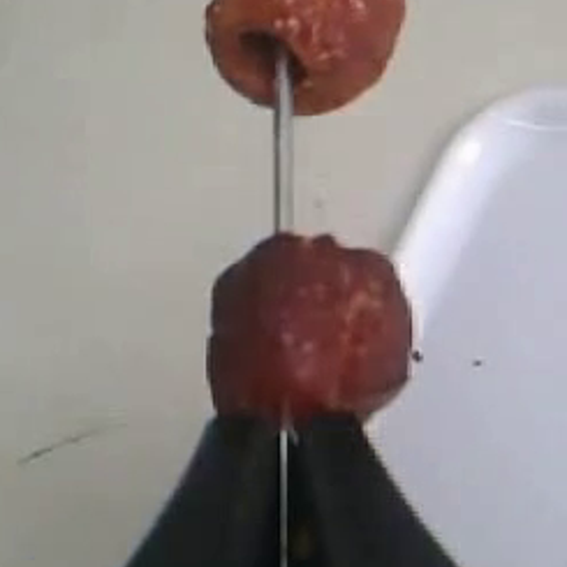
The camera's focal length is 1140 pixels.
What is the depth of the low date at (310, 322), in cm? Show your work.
True size ≈ 1.8 cm
Edge pixels: (310, 237), (310, 417)
Apparent size = 417 - 237 = 180 px
Distance from the camera = focal length * true size / apparent size = 1140 * 1.8 / 180 = 11.4 cm
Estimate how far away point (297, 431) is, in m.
0.110
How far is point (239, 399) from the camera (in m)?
0.110
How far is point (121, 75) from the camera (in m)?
0.611
